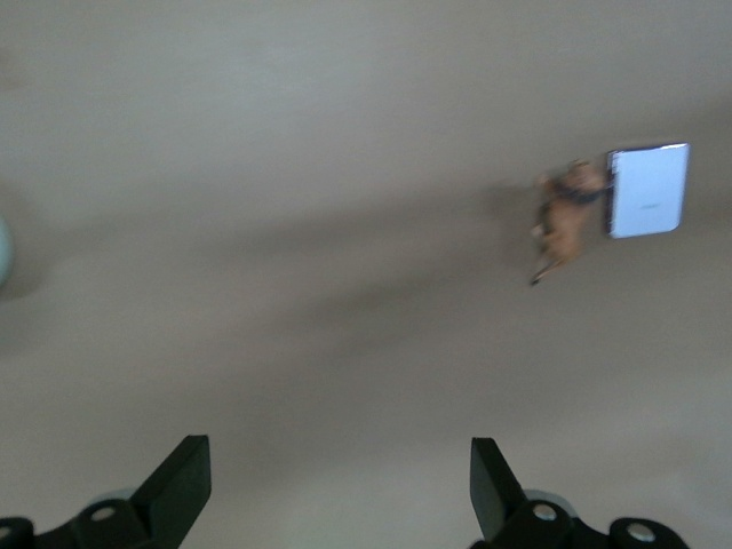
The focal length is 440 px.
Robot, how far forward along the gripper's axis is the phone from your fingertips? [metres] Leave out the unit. 0.277
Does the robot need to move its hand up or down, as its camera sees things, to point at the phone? up
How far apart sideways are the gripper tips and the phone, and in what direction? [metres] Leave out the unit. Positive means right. +0.279
